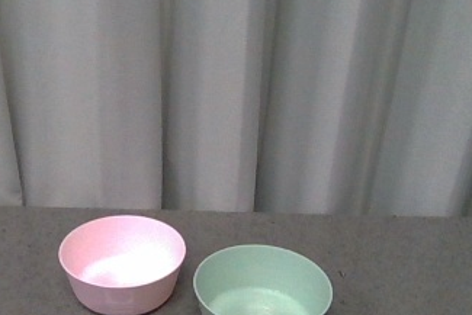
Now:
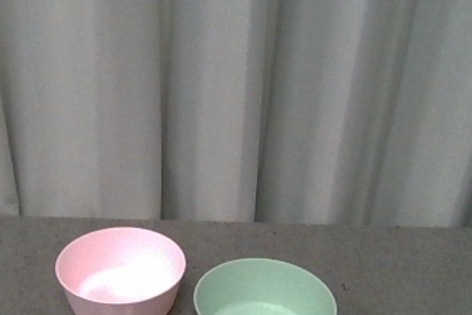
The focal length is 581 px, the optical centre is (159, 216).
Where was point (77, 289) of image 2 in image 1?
[80, 275]
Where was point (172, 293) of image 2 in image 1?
[172, 279]
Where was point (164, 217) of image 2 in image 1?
[165, 206]
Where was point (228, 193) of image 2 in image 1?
[228, 183]
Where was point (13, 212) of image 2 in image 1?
[17, 202]
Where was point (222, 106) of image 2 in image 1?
[222, 97]
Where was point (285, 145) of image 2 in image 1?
[284, 136]
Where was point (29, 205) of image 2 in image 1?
[33, 195]
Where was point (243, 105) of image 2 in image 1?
[242, 96]
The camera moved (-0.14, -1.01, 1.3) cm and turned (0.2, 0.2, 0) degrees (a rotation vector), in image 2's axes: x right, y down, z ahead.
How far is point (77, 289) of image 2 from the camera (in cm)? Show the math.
In image 1: (80, 275)
Lens distortion: small
Without the rotation = (80, 275) rotated by (-0.2, -0.2, 0) degrees = (78, 277)
Parallax in y = 277 - 289 = -12 px
Pixels from centre = 277 - 216 = 61 px
Depth = (focal length * move down - pixels from centre * move ahead) / parallax = (581 * (-1.01) - 61 * 1.3) / (-12) = (-586.81 - 79.3) / (-12) = -666.11 / (-12) = 55.5 cm
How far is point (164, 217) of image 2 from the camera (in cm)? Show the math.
In image 1: (165, 206)
Lens distortion: small
Without the rotation = (165, 206) rotated by (-0.2, -0.2, 0) degrees = (163, 208)
Parallax in y = 208 - 217 = -9 px, too small to triangulate
Depth ~ 71.8 cm
